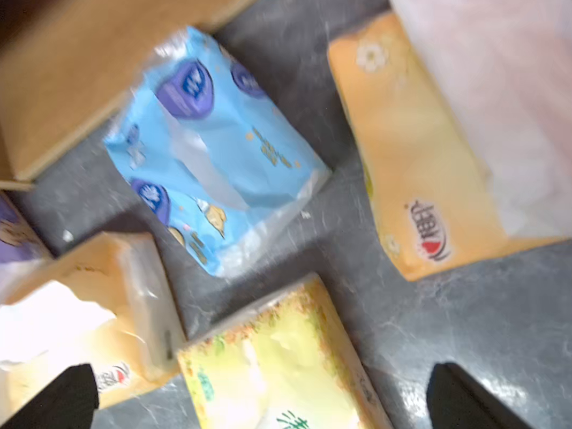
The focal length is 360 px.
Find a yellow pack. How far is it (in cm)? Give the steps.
Location: (411, 157)
Endpoints: (327, 51), (486, 259)
Size in the image = √((486 - 327)² + (259 - 51)²) = 262 px
Actual size ≈ 12.4 cm
Depth = focal length × actual size / size in the image = 360 × 12.4 / 262 = 17.0 cm
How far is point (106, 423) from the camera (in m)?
0.290
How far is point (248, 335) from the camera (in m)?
0.192
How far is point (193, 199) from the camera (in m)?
0.228
